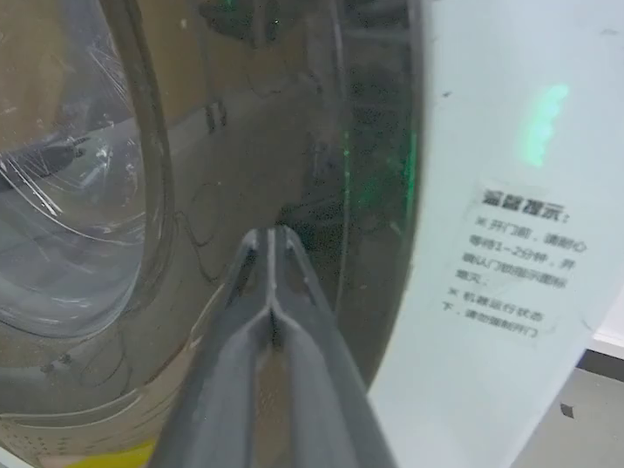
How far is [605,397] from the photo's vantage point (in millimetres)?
707

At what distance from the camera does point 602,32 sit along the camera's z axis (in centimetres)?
10.2

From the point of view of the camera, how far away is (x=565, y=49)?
10.6 centimetres

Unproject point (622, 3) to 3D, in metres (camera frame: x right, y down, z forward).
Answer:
(0.069, -0.052, 0.098)

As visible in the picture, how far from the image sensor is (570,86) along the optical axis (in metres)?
0.110

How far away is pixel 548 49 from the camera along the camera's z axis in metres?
0.106

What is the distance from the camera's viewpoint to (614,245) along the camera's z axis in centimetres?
12.3

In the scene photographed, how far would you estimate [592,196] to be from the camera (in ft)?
0.394

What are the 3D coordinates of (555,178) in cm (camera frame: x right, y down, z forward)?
(6.4, -1.5, 11.9)

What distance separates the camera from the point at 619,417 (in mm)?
679

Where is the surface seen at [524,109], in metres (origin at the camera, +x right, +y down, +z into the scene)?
(0.054, -0.032, 0.113)

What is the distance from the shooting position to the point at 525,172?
11.9 centimetres
